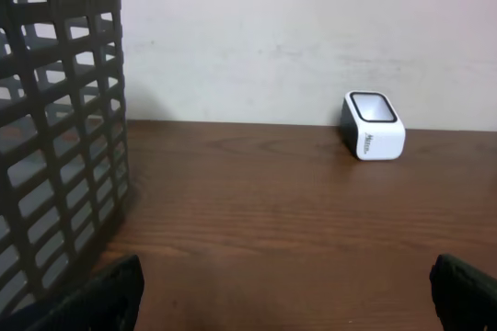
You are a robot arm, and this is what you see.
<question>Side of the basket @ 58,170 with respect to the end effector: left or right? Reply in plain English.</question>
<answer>In the photo, the basket @ 58,170 is found to the left of the gripper.</answer>
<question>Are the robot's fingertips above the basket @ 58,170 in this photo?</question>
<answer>No.</answer>
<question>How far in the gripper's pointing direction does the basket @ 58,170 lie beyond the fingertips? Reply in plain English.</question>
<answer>In the gripper's forward direction, the gap from the tips to the basket @ 58,170 measures 4.2 in.</answer>
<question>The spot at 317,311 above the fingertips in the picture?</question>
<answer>No.</answer>
